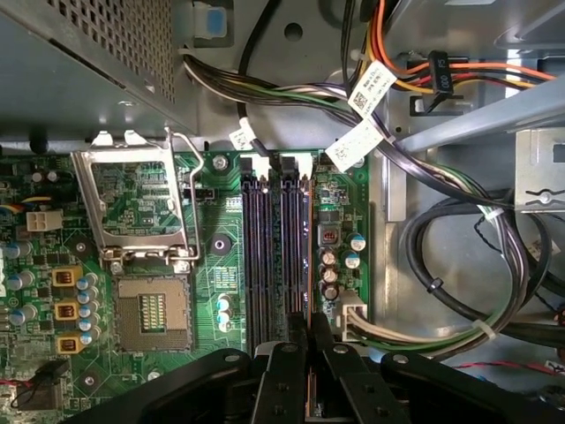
Quick one: the point at (512,18) nearer the lens than the point at (9,334)?
a. Yes
b. No
-> a. Yes
What's the z-distance of the point at (94,30) from the camera?
a. 0.039m
b. 0.086m
c. 0.414m
d. 0.188m
-> b. 0.086m
between the point at (118,267) and the point at (502,201) which is further from camera
a. the point at (118,267)
b. the point at (502,201)
-> a. the point at (118,267)
What's the distance from my viewpoint to the open processor socket near (151,310)?
a. 0.320m
b. 0.113m
c. 0.190m
-> c. 0.190m
Depth reading at the point at (386,150)?
a. 0.793m
b. 0.156m
c. 0.268m
d. 0.461m
-> b. 0.156m
